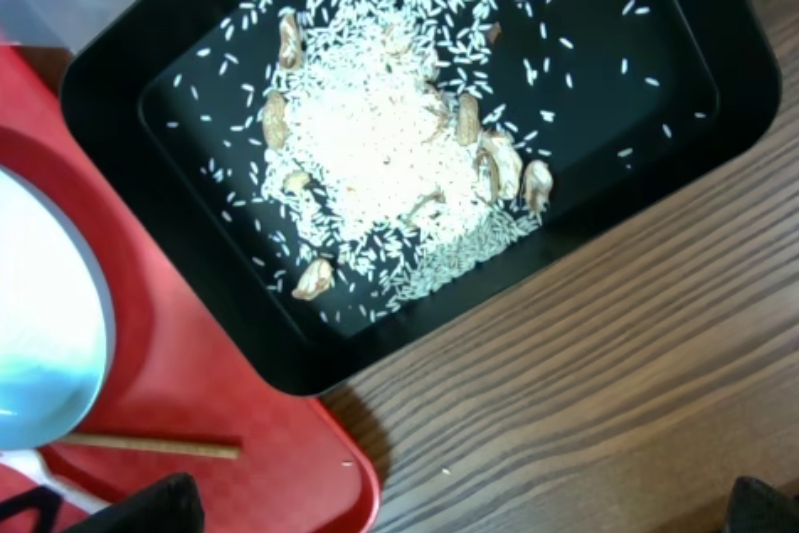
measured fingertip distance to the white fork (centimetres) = 39.0
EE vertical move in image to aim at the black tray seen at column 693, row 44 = up
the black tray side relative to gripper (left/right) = right
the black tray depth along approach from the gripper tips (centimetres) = 20.1
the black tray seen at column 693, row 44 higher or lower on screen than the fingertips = higher
